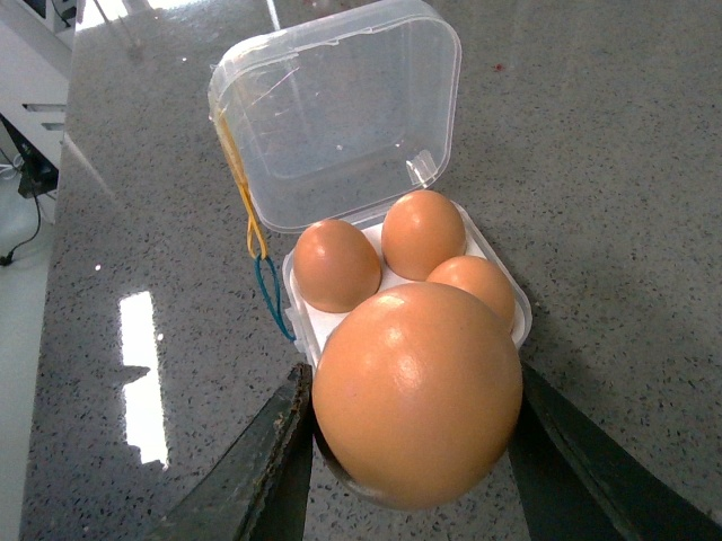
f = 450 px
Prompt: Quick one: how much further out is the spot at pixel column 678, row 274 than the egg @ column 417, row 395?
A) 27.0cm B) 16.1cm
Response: B

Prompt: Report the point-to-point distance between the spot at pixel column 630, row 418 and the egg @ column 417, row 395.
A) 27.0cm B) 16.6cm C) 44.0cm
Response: B

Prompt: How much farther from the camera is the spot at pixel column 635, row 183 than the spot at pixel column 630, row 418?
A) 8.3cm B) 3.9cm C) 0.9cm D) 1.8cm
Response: A

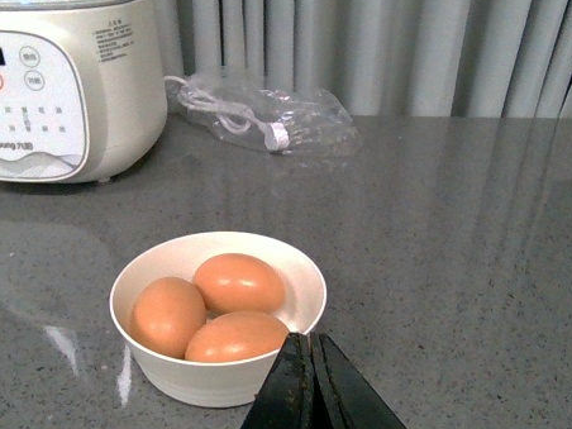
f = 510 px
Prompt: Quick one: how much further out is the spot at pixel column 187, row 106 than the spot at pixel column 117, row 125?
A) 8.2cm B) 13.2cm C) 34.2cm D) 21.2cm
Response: D

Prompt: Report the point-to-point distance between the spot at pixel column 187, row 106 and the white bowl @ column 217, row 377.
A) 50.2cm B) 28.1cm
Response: A

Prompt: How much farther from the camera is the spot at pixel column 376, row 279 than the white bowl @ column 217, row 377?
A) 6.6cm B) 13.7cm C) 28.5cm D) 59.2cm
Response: B

